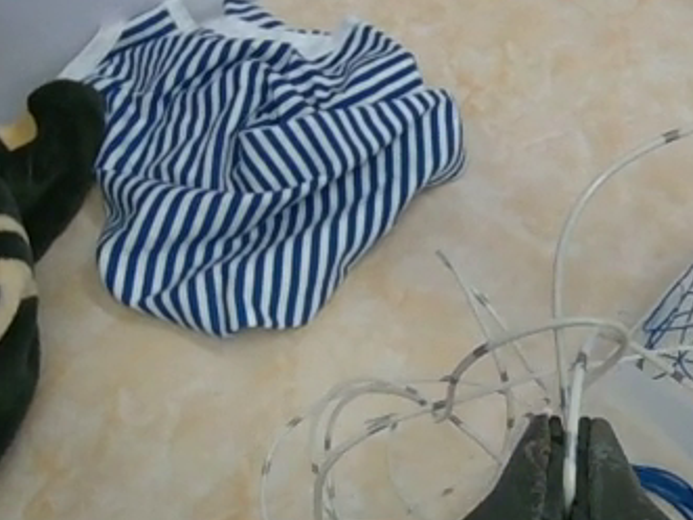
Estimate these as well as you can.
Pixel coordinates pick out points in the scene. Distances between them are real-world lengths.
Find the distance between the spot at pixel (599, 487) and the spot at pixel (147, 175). 496 millimeters
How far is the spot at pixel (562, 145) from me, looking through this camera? 598 millimeters
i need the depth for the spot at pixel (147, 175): 574 millimeters
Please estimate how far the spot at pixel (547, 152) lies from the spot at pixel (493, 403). 188 millimeters
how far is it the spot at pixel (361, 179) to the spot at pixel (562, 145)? 146 millimeters
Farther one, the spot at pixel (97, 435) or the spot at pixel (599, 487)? The spot at pixel (97, 435)
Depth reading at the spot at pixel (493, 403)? 499 millimeters
